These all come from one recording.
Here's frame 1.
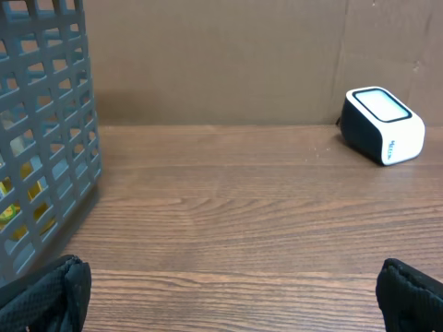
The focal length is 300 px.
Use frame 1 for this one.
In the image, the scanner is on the right.
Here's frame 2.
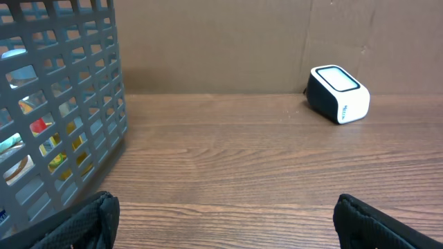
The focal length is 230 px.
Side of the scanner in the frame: right.
